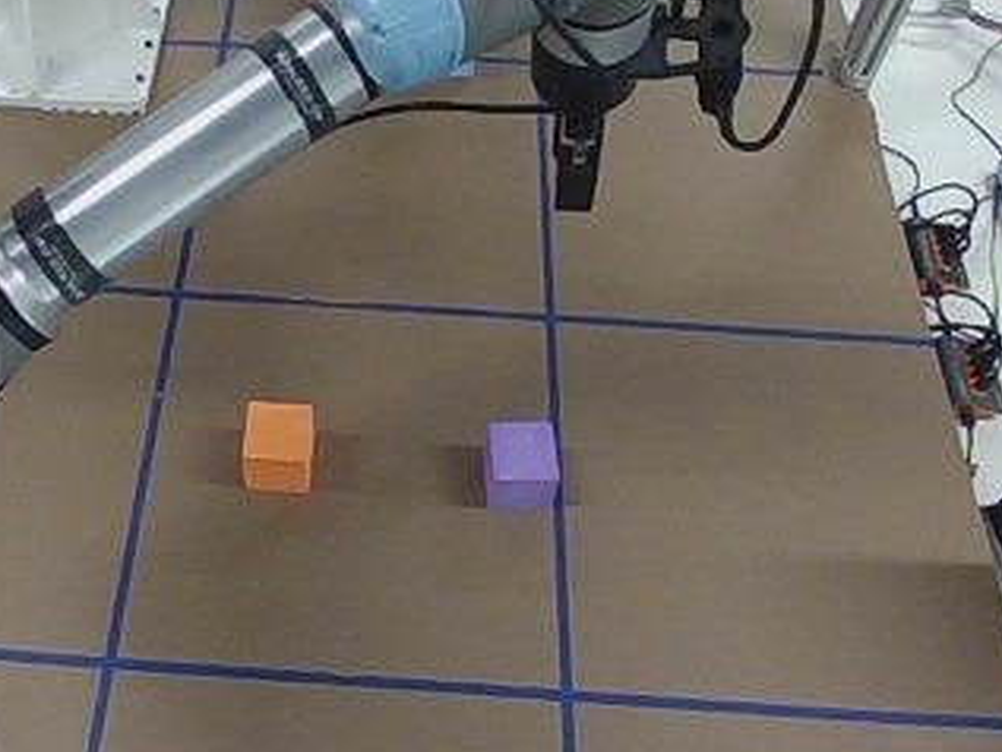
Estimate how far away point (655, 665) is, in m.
1.02
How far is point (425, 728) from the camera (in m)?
0.99
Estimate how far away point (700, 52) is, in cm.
73.9
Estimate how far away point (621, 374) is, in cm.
119.3
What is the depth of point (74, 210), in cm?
73.9
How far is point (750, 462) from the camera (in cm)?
113.5
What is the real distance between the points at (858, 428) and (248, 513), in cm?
60.6
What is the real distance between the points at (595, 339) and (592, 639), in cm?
32.8
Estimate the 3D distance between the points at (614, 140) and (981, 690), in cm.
69.3
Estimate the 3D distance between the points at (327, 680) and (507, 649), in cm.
16.1
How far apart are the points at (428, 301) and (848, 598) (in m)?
0.49
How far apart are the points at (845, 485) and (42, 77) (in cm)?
99.6
